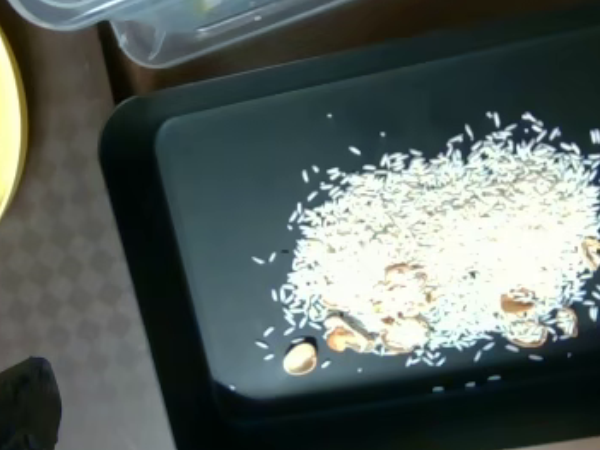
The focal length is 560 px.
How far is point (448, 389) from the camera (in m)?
0.285
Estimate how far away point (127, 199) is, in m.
0.257
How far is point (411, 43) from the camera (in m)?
0.247
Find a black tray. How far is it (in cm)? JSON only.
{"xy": [205, 159], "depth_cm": 27.5}
